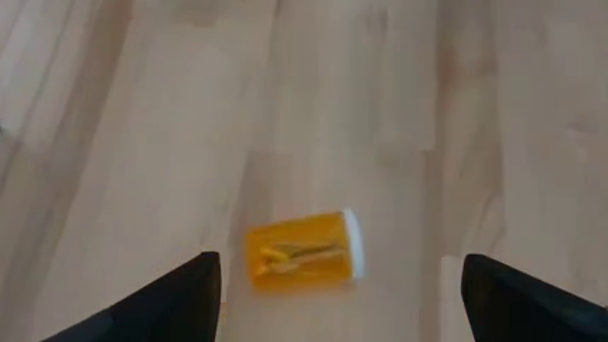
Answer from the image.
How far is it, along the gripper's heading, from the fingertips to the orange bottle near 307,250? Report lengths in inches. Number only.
5.7
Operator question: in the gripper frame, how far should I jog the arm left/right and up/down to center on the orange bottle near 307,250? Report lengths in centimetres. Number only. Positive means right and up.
-1.1, -6.4
